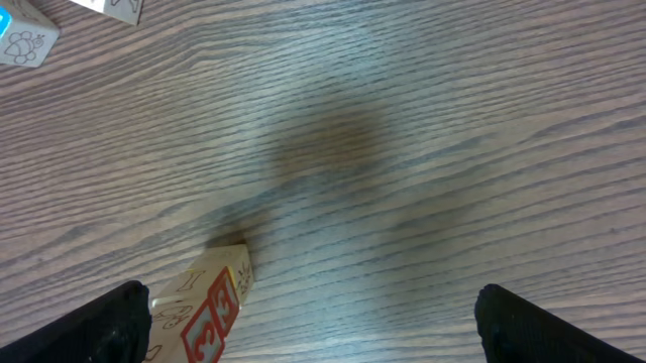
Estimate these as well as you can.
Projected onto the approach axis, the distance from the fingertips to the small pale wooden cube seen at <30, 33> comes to 12.5 centimeters.
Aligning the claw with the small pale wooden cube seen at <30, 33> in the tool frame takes 16.2 centimeters left and 7.0 centimeters up.
